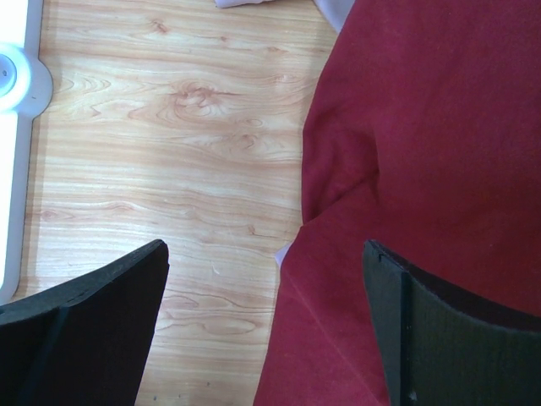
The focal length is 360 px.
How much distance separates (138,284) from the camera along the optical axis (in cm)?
11.8

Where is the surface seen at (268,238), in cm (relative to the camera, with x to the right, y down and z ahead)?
(-0.2, 3.0, 31.1)

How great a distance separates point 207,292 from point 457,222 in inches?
8.06

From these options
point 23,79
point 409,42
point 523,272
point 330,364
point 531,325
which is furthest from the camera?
point 23,79

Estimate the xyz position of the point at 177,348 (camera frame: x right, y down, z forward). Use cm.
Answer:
(-7.8, 12.2, 30.7)

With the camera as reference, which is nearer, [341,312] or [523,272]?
[523,272]

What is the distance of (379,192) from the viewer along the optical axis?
0.27m

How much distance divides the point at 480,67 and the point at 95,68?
0.30 meters

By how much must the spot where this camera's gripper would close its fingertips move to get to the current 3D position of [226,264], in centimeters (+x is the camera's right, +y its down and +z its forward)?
(-3.5, 3.3, 16.1)

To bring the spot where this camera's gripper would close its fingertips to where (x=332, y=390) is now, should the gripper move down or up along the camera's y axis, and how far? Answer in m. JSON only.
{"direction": "down", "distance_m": 0.108}

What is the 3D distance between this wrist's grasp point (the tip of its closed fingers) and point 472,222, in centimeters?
10.7

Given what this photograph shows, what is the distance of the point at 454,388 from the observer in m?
0.07

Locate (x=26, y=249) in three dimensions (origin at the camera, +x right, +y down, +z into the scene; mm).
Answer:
(-207, 40, 312)

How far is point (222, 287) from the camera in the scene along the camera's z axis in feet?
1.01

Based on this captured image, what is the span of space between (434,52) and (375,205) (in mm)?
121

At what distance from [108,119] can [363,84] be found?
0.22 metres

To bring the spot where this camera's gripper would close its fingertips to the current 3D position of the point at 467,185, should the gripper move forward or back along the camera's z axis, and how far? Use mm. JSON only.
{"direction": "forward", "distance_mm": 24}

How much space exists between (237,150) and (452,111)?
0.600 feet

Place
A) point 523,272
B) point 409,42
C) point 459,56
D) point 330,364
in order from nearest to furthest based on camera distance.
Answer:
point 523,272
point 459,56
point 409,42
point 330,364

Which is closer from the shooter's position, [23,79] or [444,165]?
[444,165]

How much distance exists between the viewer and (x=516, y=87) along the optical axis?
0.458ft

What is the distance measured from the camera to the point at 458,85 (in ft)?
0.56

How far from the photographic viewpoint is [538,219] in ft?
0.47

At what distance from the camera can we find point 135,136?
1.035ft

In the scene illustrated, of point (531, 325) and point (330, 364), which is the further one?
point (330, 364)

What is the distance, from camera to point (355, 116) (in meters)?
0.25

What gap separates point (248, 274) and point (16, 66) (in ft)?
0.82
